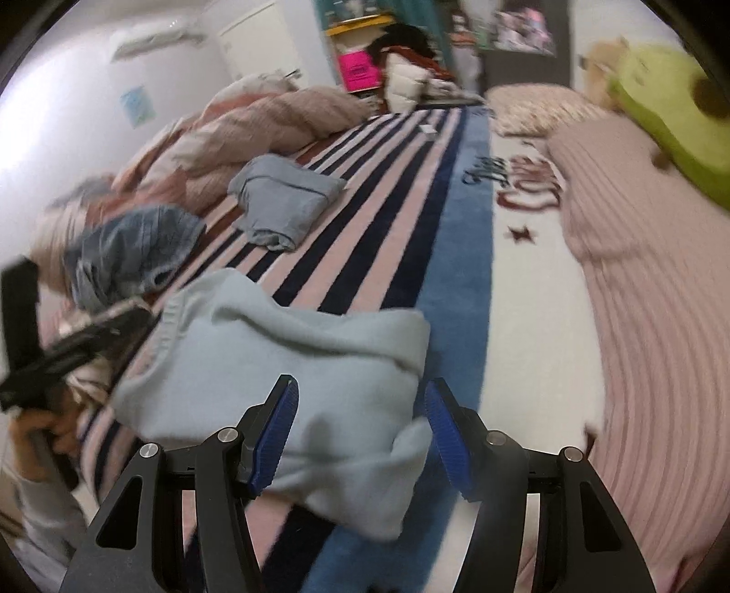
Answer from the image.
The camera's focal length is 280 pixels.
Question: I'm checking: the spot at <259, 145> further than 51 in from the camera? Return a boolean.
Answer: false

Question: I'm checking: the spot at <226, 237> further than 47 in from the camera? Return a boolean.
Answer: false

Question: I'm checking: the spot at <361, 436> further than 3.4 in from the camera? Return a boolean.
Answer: true

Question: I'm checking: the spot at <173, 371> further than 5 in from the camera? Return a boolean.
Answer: true

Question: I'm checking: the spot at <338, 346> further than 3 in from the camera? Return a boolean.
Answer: true

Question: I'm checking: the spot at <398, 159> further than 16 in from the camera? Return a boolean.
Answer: true

